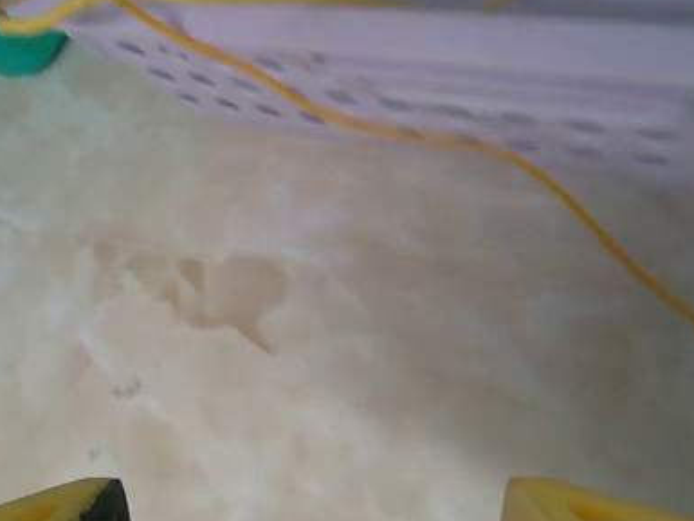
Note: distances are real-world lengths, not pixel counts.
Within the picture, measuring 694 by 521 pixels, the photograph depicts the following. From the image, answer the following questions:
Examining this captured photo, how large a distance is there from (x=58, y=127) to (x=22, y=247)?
0.161ft

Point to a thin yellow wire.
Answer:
(593,224)

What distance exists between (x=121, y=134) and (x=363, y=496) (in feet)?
0.502

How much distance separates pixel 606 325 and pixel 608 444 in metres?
0.029

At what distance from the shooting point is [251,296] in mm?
215

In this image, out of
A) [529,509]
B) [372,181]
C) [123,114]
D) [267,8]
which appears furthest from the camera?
[123,114]

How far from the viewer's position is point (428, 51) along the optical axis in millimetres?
126

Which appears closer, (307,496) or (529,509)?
(529,509)

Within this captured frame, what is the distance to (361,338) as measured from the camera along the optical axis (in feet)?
0.656

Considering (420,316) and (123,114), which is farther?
(123,114)

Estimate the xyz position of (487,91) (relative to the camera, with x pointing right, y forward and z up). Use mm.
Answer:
(29, 147, 35)

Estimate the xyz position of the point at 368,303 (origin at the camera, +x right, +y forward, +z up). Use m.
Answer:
(0.006, 0.203, -0.012)

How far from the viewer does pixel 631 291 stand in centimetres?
18.1

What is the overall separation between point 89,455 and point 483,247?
5.31 inches

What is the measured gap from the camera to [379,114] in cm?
18.4

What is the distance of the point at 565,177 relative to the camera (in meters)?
0.195

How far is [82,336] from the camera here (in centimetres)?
23.1

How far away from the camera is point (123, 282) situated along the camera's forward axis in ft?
0.763
